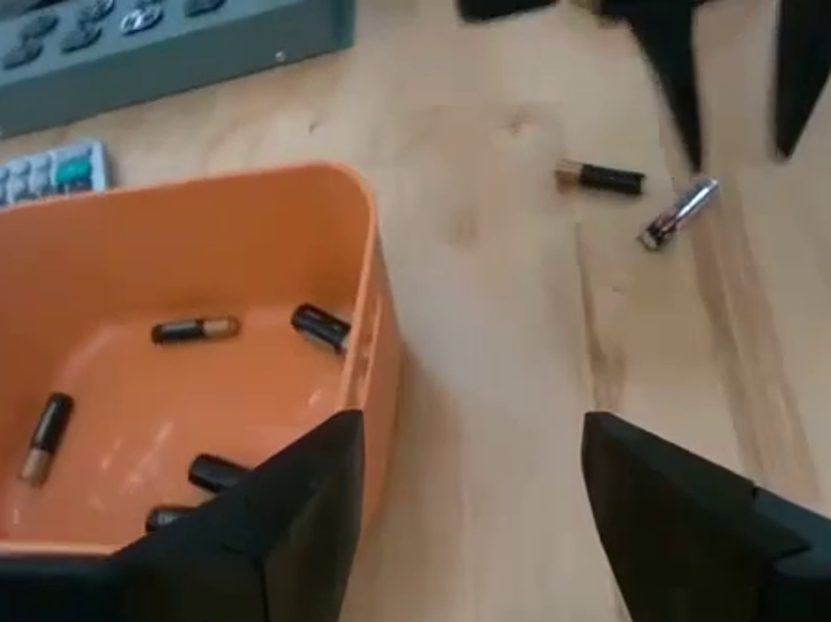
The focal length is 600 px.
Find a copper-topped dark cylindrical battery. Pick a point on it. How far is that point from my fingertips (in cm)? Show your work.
Where the fingertips would meet: pixel (483, 444), depth ≈ 11.0 cm
Copper-topped dark cylindrical battery: pixel (577, 174), depth ≈ 30.6 cm
Forward = object depth - fingertip depth = 30.6 - 11.0 = 19.6 cm
Right of the fingertips ≈ 6.6 cm
Down from the fingertips ≈ -10.4 cm
Total distance = √(forward² + right² + down²) = √(19.6² + 6.6² + (-10.4)²) = 23.1 cm
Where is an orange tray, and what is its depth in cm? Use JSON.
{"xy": [80, 268], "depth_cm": 27.9}
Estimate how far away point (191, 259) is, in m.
0.27
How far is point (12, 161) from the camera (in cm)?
41.7
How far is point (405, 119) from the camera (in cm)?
36.8
